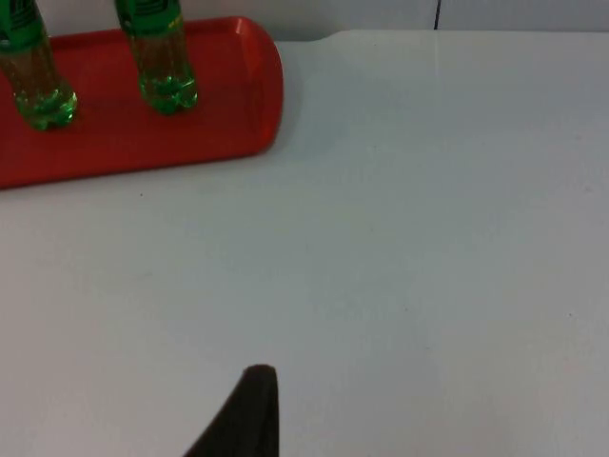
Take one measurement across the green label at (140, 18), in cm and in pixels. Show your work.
Actual span ~ 5.7 cm
Opposite edges: (119, 18), (181, 18)
Span in the image = 181 - 119 = 62 px
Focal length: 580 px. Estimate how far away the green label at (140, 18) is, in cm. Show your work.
Depth = focal length * actual span / span in the image = 580 * 5.7 / 62 = 53.3 cm
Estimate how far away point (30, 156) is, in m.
0.596
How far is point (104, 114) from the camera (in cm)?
63.8
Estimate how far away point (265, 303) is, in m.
0.474
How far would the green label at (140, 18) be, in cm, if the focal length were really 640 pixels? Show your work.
Depth = focal length * actual span / span in the image = 640 * 5.7 / 62 = 58.8 cm
